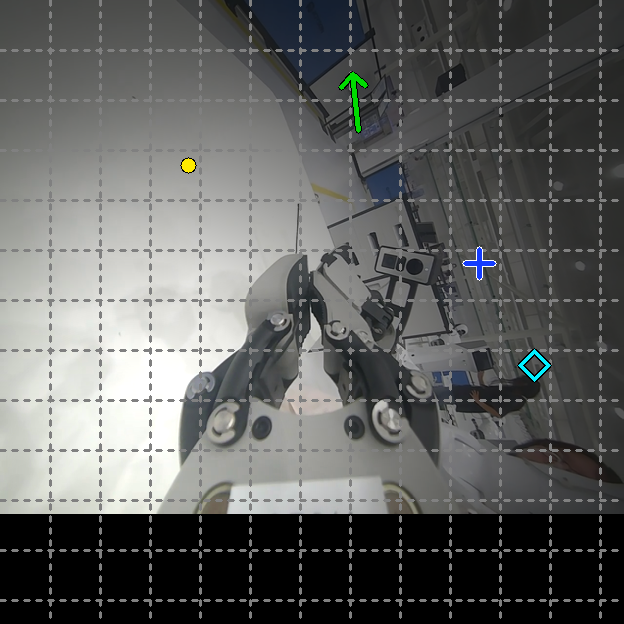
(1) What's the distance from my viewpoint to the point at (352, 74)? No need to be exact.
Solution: 2.7 metres
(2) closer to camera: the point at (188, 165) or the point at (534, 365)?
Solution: the point at (188, 165)
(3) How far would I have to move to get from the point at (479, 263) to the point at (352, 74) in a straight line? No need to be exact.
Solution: 4.0 metres
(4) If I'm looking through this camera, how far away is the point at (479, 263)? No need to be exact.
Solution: 4.3 metres
